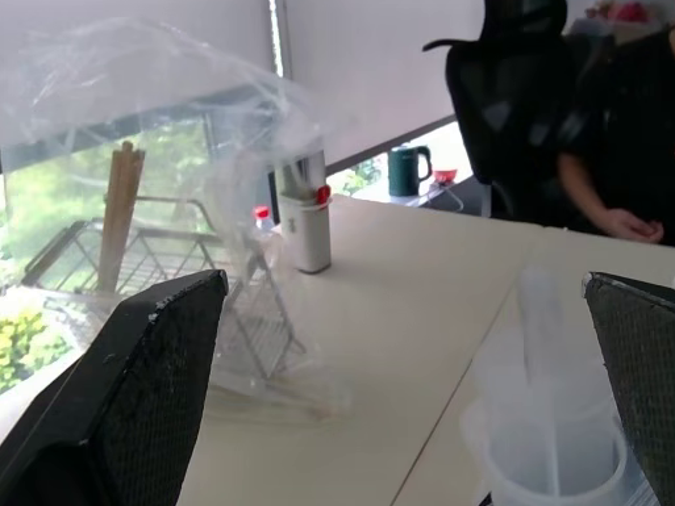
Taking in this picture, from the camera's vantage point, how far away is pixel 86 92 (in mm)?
409

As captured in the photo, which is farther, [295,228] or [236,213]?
[295,228]

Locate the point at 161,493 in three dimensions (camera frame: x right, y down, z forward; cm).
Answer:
(-2.4, 3.3, 7.2)

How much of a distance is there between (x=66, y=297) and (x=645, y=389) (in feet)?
1.437

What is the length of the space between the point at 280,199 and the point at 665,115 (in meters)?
0.863

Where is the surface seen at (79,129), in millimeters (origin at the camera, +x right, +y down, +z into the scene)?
(-202, -97, 410)

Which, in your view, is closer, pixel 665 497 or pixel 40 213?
pixel 665 497

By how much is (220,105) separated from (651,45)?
107.2 cm

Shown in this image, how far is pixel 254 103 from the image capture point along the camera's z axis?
391mm

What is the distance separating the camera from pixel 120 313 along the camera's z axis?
0.256 feet

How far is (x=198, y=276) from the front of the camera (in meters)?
0.097

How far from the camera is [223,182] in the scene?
0.411 m

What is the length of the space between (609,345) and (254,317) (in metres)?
0.362

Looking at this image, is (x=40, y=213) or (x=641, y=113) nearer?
(x=40, y=213)

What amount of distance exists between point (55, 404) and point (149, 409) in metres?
0.012

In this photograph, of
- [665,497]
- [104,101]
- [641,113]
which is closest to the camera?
[665,497]

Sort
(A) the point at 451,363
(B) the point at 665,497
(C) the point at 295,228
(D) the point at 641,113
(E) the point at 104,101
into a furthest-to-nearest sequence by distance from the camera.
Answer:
(D) the point at 641,113 > (C) the point at 295,228 > (A) the point at 451,363 > (E) the point at 104,101 > (B) the point at 665,497

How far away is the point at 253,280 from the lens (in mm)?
430

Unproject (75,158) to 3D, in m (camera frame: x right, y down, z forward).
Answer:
(-0.207, -0.075, 0.415)

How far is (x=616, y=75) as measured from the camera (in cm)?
110.4

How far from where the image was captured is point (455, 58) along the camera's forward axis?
117.3 cm

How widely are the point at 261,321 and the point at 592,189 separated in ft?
3.193

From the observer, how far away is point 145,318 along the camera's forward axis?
0.075 metres
